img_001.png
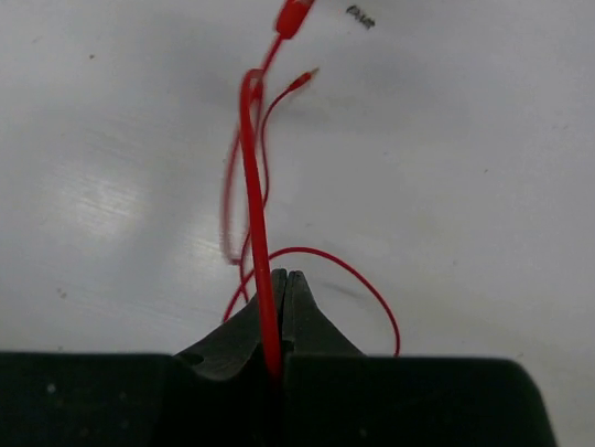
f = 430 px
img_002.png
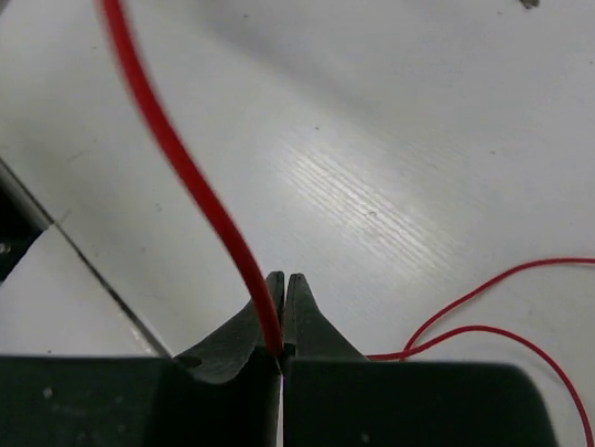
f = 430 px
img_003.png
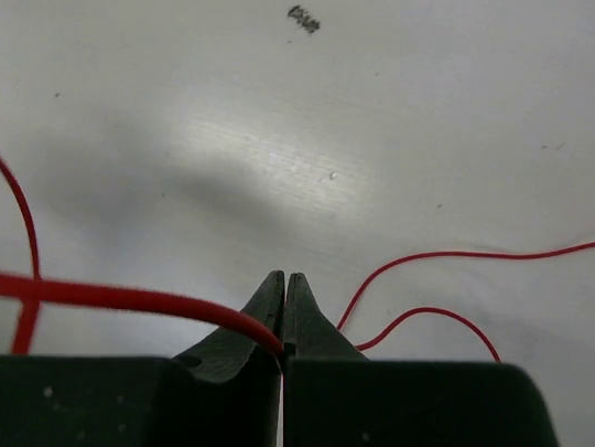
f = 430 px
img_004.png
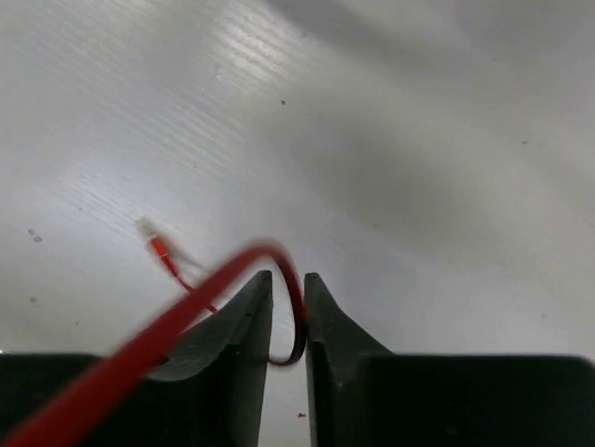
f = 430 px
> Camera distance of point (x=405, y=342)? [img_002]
28.9 centimeters
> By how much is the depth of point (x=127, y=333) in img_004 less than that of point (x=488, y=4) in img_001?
13.1 centimeters
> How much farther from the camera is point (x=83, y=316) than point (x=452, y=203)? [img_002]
9.2 centimeters
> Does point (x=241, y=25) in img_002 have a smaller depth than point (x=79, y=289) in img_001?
No
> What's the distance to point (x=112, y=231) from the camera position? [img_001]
33.7 centimeters
